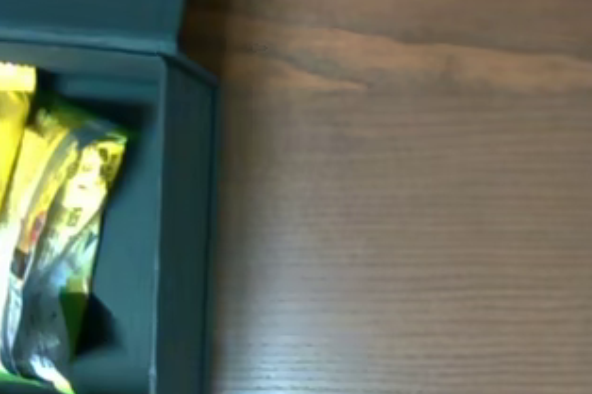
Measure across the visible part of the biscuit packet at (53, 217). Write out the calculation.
Physical size ≈ 11.0 cm
Endpoints: (22, 382), (75, 108)
Size in pixels = sqrt((75 - 22)^2 + (382 - 108)^2) = 279 px
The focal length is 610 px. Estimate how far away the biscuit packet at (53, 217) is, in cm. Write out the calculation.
Depth = focal length * physical size / size in pixels = 610 * 11.0 / 279 = 24.1 cm
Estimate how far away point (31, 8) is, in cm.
17.2
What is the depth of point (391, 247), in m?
0.275
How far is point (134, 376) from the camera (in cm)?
27.3
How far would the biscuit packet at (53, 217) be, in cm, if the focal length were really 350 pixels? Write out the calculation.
Depth = focal length * physical size / size in pixels = 350 * 11.0 / 279 = 13.8 cm
